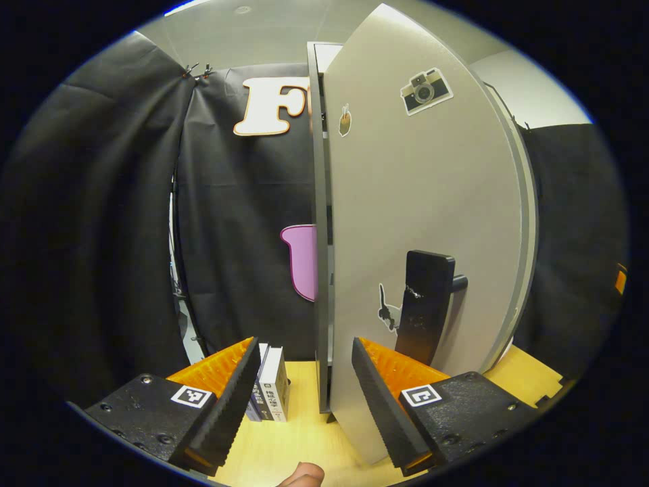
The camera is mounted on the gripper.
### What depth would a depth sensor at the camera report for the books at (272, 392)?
14.9 inches

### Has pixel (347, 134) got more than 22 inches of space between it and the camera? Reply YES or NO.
NO

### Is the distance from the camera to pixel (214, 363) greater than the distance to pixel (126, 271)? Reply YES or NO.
NO

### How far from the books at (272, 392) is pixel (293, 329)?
13.2 inches

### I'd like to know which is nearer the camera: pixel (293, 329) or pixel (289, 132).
Pixel (289, 132)

